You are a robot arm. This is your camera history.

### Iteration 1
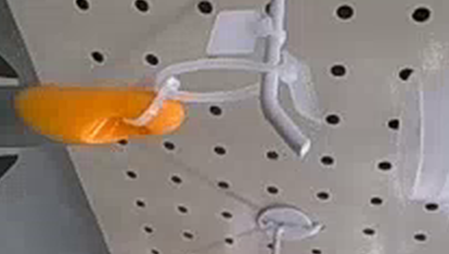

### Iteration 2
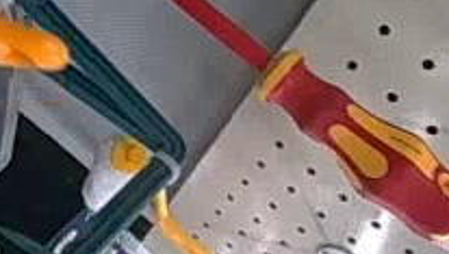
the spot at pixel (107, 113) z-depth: 23.7 centimetres
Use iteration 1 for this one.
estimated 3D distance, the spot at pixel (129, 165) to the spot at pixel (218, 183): 5.5 centimetres
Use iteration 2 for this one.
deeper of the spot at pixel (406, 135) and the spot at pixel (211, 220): the spot at pixel (211, 220)
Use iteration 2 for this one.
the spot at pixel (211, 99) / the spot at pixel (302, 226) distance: 12.8 centimetres
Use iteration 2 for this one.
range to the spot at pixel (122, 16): 40.4 centimetres
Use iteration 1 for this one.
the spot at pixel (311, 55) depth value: 20.7 centimetres
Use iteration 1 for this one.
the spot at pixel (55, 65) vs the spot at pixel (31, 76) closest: the spot at pixel (55, 65)
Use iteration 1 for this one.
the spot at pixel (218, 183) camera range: 27.8 centimetres
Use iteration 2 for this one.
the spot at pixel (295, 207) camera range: 36.4 centimetres
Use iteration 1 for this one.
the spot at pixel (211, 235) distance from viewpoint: 31.8 centimetres
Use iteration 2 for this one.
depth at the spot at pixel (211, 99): 40.0 centimetres
